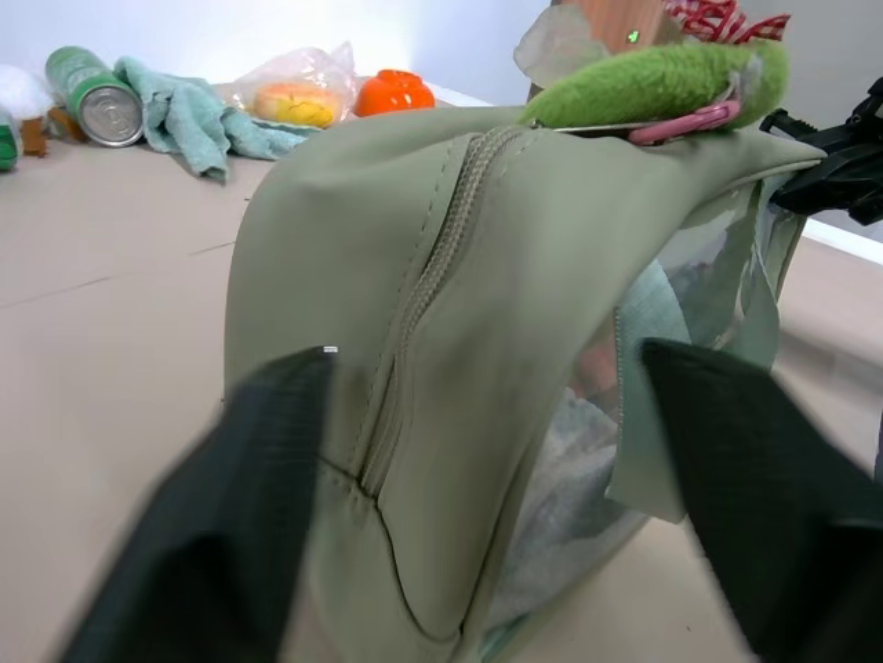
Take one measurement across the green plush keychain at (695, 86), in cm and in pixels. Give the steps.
Actual span ≈ 6.0 cm
Edges: (540, 94), (785, 82)
Apparent span = sqrt((785 - 540)^2 + (94 - 82)^2) = 245 px
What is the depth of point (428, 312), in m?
0.111
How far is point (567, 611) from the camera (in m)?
0.186
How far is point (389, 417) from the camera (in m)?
0.117
